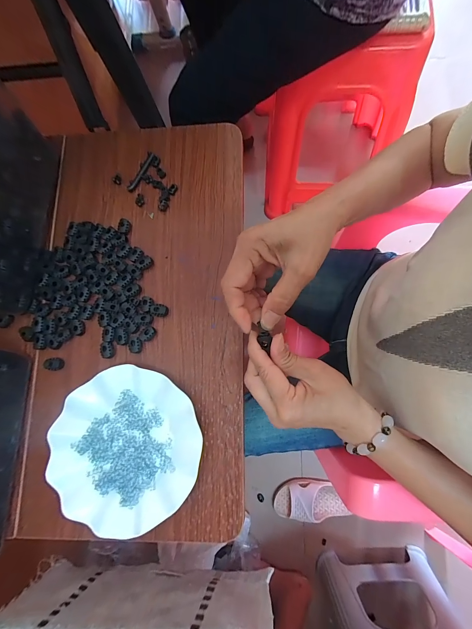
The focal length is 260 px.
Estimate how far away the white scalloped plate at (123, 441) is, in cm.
32.0
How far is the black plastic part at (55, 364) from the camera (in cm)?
35.9
